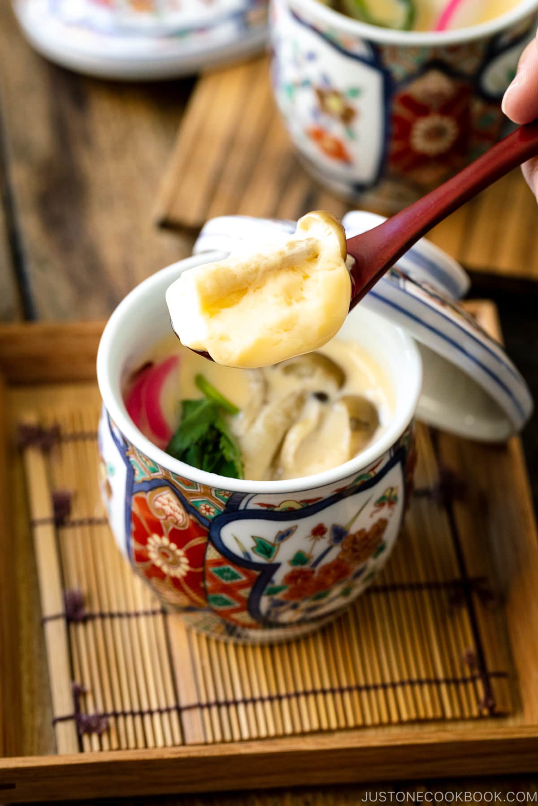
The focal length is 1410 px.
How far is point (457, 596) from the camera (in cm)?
39.1
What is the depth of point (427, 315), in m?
0.349
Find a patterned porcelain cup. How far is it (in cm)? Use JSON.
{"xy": [253, 522], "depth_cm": 33.0}
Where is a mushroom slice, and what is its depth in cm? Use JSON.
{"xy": [269, 434], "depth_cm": 35.7}
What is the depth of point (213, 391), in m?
0.366
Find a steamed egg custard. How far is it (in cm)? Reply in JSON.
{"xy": [260, 409], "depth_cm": 36.4}
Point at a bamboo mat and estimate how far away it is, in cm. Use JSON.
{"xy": [277, 684], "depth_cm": 37.3}
